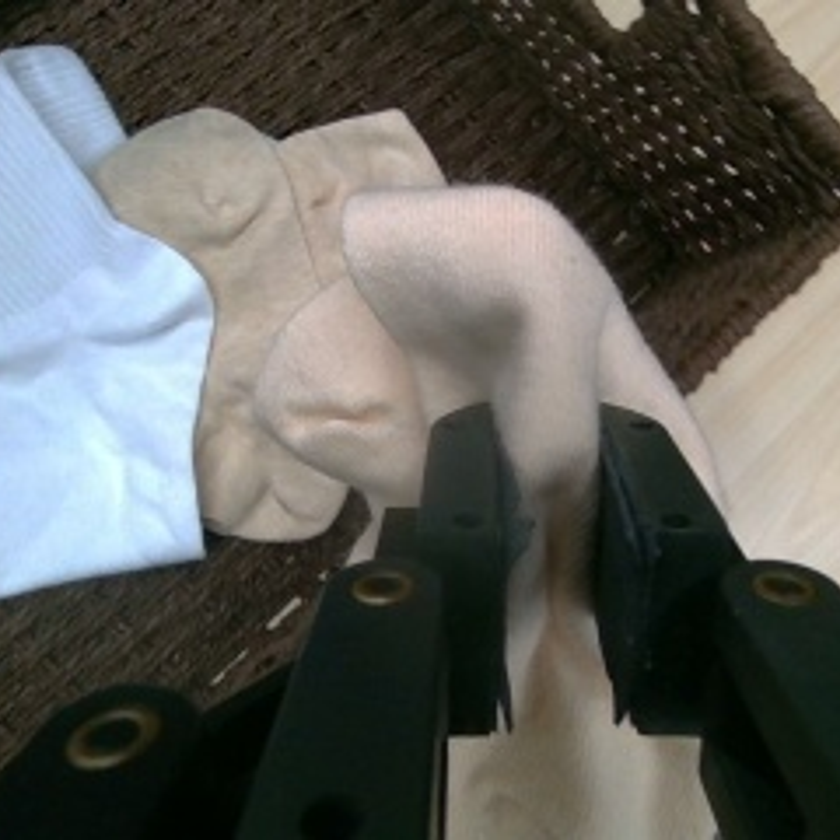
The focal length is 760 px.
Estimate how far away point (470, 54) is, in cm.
32.0
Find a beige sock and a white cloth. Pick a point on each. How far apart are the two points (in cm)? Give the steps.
Beige sock: pixel (229, 194), depth ≈ 26.0 cm
White cloth: pixel (68, 306), depth ≈ 25.6 cm
Gap in the image plane ≈ 6.6 cm
Depth gap = 26.0 − 25.6 = 0.4 cm
Distance = √(gap in the image plane² + depth gap²) = √(6.6² + 0.4²) = 6.6 cm
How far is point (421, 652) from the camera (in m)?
0.061
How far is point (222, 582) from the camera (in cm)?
28.3
